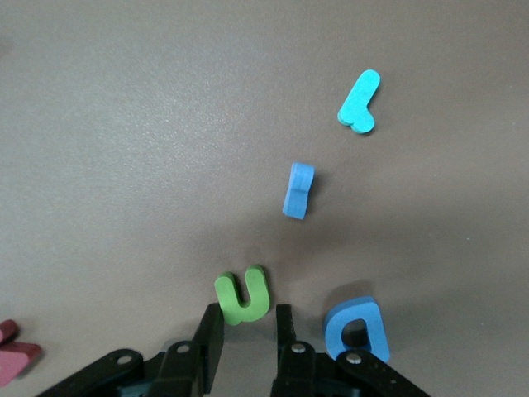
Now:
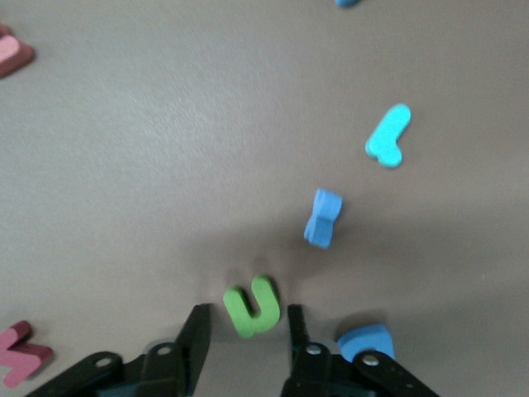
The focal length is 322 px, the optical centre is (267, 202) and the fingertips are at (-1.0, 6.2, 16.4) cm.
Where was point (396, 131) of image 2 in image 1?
[367, 97]
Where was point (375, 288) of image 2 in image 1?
[359, 259]
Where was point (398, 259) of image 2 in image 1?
[380, 228]
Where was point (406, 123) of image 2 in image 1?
[376, 88]
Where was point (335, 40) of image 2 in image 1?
[299, 11]
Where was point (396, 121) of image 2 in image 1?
[366, 87]
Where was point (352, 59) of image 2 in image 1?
[317, 28]
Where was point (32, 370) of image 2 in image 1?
[21, 368]
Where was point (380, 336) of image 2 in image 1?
[368, 306]
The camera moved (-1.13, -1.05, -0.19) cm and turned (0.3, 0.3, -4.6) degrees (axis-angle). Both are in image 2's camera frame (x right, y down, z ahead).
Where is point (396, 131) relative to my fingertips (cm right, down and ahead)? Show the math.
In image 1: (367, 97)
Lens distortion: small
Corrected for the turn = (367, 97) rotated by (-0.3, -0.3, 4.6) degrees = (373, 107)
Shift in y = 107 − 131 = -24 px
Pixels from centre = 107 − 202 = -95 px
Depth = (focal length × move down − pixels from centre × move ahead) / shift = (322 × (-1.05) − (-95) × (-0.19)) / (-24) = (-338.1 − 18.05) / (-24) = -356.15 / (-24) = 14.8 cm
Right of the camera = (x − centre x) × depth / focal length = (396 − 267) × 14.8 / 322 = 5.9 cm
Down from the camera = (y − centre y) × depth / focal length = (131 − 202) × 14.8 / 322 = -3.3 cm
Offset = (right, down, depth) − fingertips = (5.9, -3.3, 14.8) − (-1.0, 6.2, 16.4) = (6.9, -9.5, -1.6) cm
Between the fingers? no
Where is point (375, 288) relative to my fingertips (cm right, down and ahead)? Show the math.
In image 1: (359, 259)
Lens distortion: small
Corrected for the turn = (359, 259) rotated by (-0.3, -0.3, 4.6) degrees = (352, 268)
Shift in x = 352 − 375 = -23 px
Pixels from centre = 352 − 267 = 85 px
Depth = (focal length × move right − pixels from centre × move ahead) / shift = (322 × (-1.13) − 85 × (-0.19)) / (-23) = (-363.86 − (-16.15)) / (-23) = -347.71 / (-23) = 15.1 cm
Right of the camera = (x − centre x) × depth / focal length = (375 − 267) × 15.1 / 322 = 5.1 cm
Down from the camera = (y − centre y) × depth / focal length = (288 − 202) × 15.1 / 322 = 4.0 cm
Offset = (right, down, depth) − fingertips = (5.1, 4.0, 15.1) − (-1.0, 6.2, 16.4) = (6.1, -2.2, -1.3) cm
Between the fingers? no
